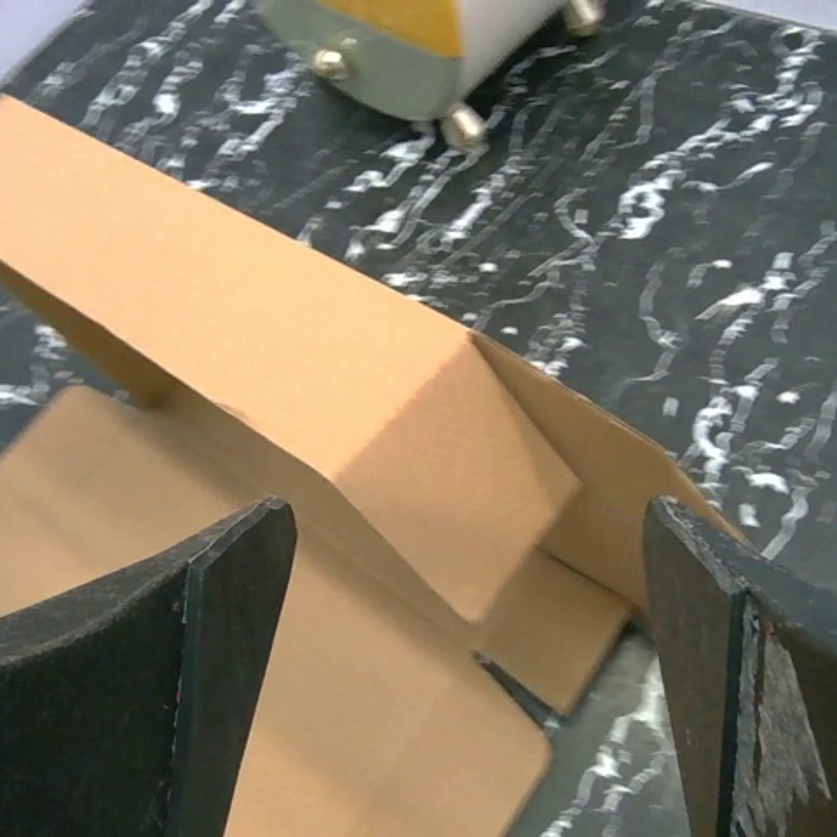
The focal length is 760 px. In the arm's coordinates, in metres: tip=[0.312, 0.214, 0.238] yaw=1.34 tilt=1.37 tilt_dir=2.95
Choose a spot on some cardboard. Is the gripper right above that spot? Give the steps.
Cardboard: at (323, 396)
Where the gripper would land: (589, 692)
Error right in the image ≈ -0.048 m
Error up in the image ≈ 0.050 m
Image right, in the arm's axes = (cos(yaw), sin(yaw)) = (cos(1.34), sin(1.34)) = (0.229, 0.973)
Image up, in the arm's axes = (-sin(yaw), cos(yaw)) = (-0.973, 0.229)
Move = error right × image right + error up × image up = -0.048 × (0.229, 0.973) + 0.050 × (-0.973, 0.229) = (-0.060, -0.035) m
Target = tip + move = (0.312, 0.214) + (-0.060, -0.035) = (0.252, 0.179) m
Distance to move = √((-0.060)² + (-0.035)²) = 0.069 m
Lined up (within 0.02 m)? 0.069 ≥ 0.02, so no
